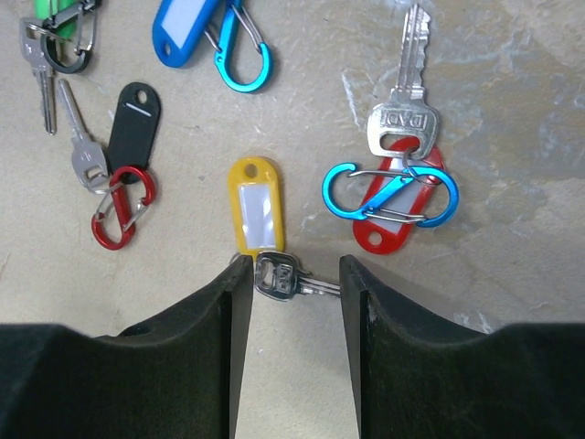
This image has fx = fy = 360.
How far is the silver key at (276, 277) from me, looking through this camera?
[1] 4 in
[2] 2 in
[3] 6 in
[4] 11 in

[3] 6 in

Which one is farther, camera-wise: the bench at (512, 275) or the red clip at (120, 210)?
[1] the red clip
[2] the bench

[1] the red clip

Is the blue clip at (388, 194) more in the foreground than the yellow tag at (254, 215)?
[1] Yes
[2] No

[1] Yes

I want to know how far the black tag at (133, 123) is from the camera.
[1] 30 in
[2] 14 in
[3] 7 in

[3] 7 in

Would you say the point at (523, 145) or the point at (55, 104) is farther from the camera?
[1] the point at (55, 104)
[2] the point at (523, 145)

[1] the point at (55, 104)

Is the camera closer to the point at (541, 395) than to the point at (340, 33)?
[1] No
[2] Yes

[2] Yes

